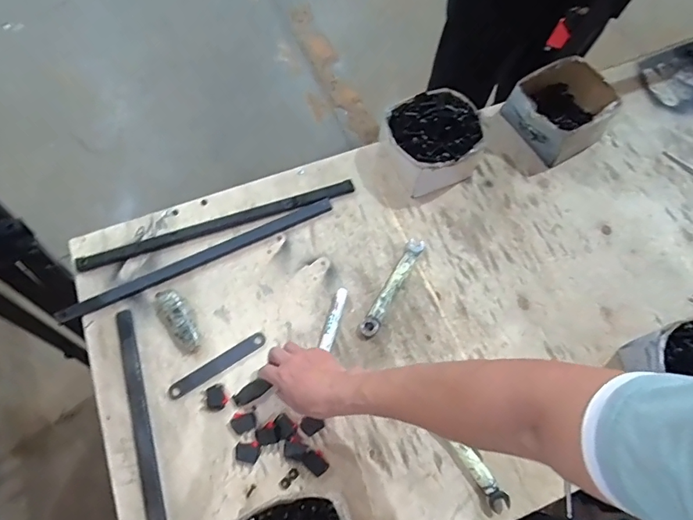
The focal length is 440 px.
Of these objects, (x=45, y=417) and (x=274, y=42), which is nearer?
(x=45, y=417)

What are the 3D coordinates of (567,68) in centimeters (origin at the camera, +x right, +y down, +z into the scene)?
(39.5, -34.2, 78.7)

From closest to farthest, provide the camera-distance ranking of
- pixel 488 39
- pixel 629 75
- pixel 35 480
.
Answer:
pixel 629 75, pixel 488 39, pixel 35 480

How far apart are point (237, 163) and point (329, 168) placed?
1330 millimetres

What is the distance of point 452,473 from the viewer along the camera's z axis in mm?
588

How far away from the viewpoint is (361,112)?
6.000 ft

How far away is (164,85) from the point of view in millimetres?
1970

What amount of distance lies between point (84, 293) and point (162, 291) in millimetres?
132

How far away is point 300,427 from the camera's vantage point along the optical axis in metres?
0.603

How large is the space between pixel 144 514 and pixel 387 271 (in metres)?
0.469

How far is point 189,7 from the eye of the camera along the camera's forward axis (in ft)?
7.050

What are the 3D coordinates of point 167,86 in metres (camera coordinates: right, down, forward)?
(-0.805, -0.779, 1.974)

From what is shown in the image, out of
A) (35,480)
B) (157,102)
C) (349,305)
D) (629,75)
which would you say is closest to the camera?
(349,305)

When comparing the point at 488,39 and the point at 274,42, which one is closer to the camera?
the point at 488,39

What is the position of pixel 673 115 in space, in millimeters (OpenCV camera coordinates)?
(621, -274, 836)

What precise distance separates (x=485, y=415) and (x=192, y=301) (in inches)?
18.60

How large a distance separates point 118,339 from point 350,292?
1.134 feet

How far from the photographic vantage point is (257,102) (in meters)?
1.989

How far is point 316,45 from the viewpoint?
197.9 centimetres

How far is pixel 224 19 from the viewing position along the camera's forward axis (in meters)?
2.138

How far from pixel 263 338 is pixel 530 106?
58.2 cm

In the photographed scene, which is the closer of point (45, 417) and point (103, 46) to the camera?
point (45, 417)

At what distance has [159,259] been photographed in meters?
0.695
